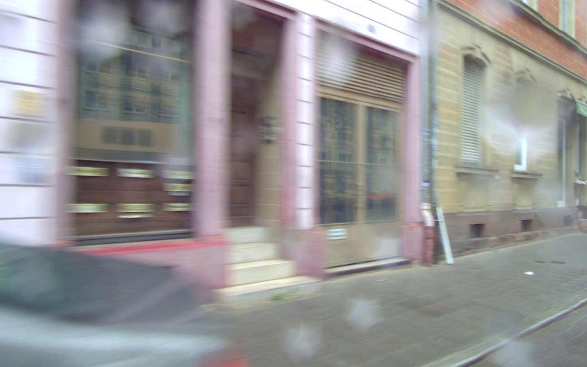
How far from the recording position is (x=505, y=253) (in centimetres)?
887

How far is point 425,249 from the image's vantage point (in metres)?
7.66

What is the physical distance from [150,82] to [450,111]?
5908 mm

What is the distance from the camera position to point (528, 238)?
1060 cm

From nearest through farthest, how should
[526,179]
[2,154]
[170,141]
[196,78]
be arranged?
[2,154] < [170,141] < [196,78] < [526,179]

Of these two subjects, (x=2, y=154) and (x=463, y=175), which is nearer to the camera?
(x=2, y=154)

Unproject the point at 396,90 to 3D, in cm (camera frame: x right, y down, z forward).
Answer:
(175, -151, 756)

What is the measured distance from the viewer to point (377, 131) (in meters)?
8.20

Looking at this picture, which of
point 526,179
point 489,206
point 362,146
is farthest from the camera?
point 526,179

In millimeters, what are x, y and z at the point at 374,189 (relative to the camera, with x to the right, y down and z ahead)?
(1311, 100, 7160)

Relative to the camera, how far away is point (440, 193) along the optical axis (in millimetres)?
8177

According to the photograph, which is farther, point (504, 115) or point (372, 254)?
point (504, 115)

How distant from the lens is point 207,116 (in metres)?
4.96

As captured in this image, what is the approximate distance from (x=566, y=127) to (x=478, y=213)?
257 inches

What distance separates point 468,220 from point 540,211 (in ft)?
12.2

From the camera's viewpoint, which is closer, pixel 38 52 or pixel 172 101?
pixel 38 52

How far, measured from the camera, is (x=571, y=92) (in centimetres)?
1275

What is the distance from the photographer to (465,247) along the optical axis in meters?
8.58

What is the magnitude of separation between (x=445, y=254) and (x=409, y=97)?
2794mm

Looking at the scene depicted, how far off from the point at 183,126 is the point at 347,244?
2.98m

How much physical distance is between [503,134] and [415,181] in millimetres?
3592

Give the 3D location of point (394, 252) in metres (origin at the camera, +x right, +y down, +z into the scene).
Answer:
(1.72, 1.13, 7.53)

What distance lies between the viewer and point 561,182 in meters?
13.5
